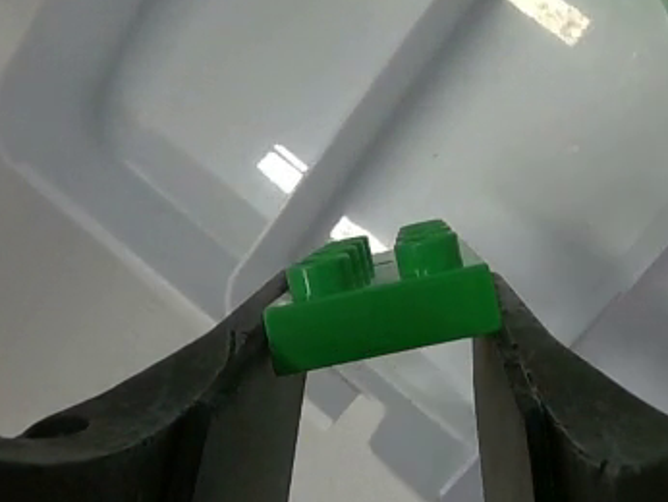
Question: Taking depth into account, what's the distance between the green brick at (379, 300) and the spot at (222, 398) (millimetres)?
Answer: 29 mm

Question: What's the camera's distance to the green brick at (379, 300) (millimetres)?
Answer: 109 mm

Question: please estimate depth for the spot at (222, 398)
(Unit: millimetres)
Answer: 89 mm

